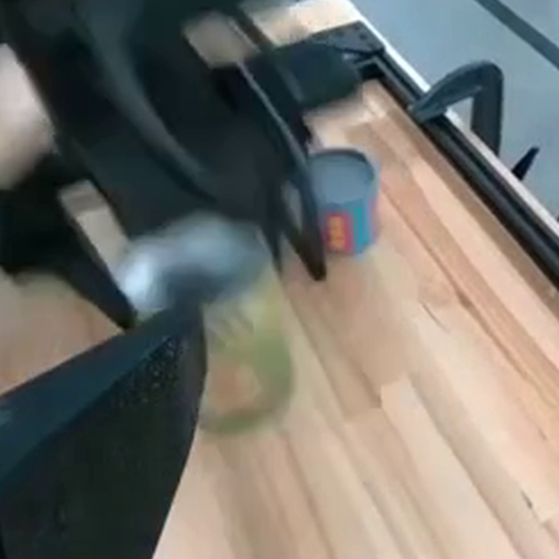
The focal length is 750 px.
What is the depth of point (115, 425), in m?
0.077
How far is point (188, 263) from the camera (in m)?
0.307
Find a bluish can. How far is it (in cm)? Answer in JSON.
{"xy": [341, 167], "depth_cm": 57.0}
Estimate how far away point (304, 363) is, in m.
0.509
